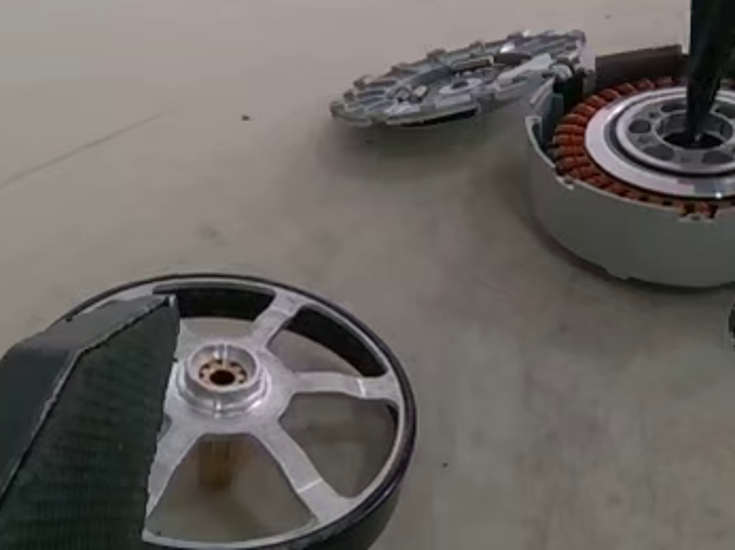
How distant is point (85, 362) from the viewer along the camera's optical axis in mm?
75

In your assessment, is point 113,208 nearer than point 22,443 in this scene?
No

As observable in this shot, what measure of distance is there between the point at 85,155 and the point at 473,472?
19.4 cm

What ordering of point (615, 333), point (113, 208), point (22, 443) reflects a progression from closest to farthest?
point (22, 443), point (615, 333), point (113, 208)

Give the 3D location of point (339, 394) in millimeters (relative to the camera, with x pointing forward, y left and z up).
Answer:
(189, 6, -27)

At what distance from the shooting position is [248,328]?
0.191 metres

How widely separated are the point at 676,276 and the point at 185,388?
126 mm

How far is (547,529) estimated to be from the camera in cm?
17.0

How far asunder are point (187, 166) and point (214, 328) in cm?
11.1

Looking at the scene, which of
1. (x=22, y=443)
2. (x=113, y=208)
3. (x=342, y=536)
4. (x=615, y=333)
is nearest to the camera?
(x=22, y=443)

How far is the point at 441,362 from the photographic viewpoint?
208 millimetres

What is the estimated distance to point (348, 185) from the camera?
272 millimetres

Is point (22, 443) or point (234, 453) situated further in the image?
point (234, 453)

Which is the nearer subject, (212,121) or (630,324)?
(630,324)

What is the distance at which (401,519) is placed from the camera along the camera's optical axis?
0.175 m

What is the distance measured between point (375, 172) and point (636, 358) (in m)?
0.111

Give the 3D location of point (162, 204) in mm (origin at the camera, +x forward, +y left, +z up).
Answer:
(275, 67, 23)

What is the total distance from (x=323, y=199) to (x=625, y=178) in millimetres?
95

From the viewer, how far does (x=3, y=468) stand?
6.3cm

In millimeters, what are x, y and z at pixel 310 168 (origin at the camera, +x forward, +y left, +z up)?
(282, 19, 36)

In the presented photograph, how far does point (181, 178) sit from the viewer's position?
0.285 m

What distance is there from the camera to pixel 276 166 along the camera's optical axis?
0.935ft

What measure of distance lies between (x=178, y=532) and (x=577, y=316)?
0.110 meters
